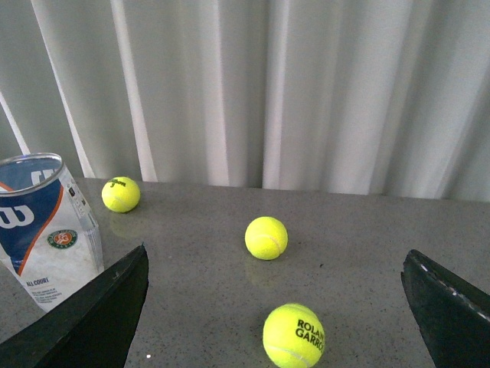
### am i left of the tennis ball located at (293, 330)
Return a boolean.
true

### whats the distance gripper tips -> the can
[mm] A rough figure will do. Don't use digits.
two hundred eighty-six millimetres

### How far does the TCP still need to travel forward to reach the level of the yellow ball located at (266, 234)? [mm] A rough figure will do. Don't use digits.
two hundred eighty-six millimetres

